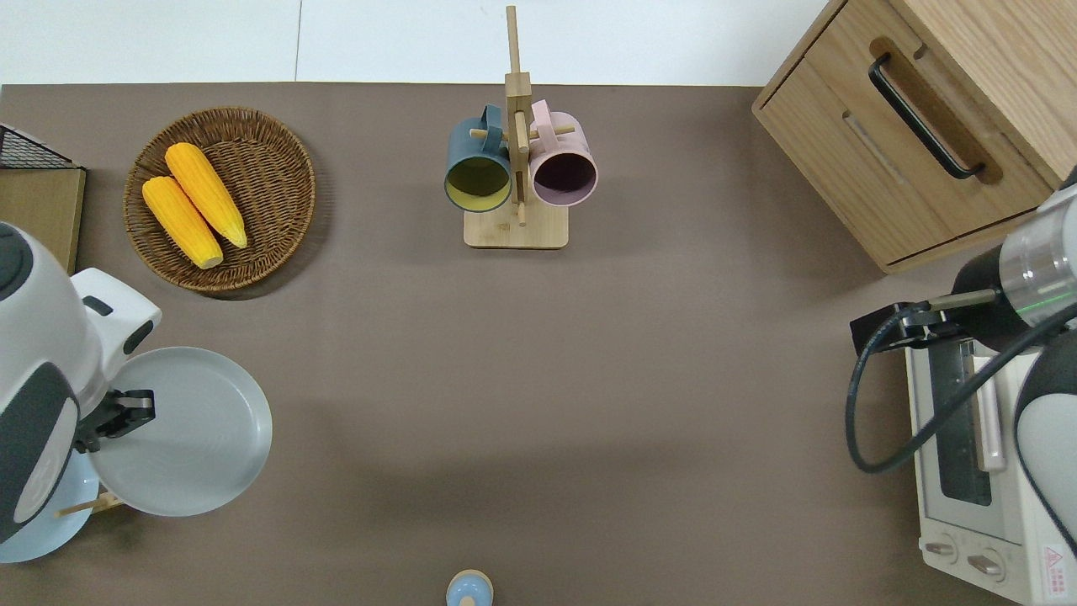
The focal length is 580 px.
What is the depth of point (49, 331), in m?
0.327
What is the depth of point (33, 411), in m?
0.312
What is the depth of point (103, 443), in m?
0.566
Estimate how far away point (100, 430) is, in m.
0.540
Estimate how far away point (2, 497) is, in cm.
29.4
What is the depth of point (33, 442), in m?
0.308
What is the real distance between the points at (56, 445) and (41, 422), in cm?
2.5
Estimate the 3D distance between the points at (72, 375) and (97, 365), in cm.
2.4
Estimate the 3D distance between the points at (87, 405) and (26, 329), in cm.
13.8
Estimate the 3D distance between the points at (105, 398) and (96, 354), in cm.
8.1
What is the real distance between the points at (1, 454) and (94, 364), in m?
0.118
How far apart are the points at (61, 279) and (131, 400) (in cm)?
23.0
